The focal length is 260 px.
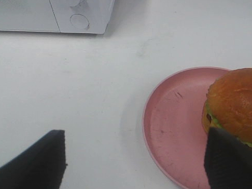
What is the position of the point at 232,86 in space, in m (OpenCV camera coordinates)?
(0.131, -0.009, 0.316)

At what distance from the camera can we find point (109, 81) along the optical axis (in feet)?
1.522

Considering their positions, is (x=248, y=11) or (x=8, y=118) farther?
(x=248, y=11)

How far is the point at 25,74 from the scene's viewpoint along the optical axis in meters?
0.488

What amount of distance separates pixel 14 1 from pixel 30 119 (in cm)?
22.5

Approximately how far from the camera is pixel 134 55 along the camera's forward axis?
499 mm

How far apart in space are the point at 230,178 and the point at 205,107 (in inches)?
11.48

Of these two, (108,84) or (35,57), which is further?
(35,57)

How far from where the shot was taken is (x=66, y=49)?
52.1cm

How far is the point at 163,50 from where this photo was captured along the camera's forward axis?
50.1 cm

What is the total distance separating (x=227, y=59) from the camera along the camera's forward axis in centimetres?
47.7

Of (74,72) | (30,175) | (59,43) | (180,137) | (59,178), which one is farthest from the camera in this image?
(59,43)

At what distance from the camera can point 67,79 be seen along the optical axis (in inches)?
18.67

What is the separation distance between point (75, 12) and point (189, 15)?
0.248 metres

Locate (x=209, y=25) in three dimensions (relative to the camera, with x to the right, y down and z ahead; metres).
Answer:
(0.177, -0.145, 0.536)

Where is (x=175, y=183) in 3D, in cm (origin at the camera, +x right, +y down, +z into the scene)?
(6.5, 11.8, 35.1)

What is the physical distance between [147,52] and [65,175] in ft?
0.872

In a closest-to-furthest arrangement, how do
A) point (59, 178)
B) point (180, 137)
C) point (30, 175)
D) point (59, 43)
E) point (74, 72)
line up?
point (30, 175) → point (59, 178) → point (180, 137) → point (74, 72) → point (59, 43)

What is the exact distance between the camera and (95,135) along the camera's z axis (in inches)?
15.85

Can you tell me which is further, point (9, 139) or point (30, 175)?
point (9, 139)

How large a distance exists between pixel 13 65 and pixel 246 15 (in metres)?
0.493

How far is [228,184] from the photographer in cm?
9.8

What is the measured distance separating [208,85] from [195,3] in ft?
0.817
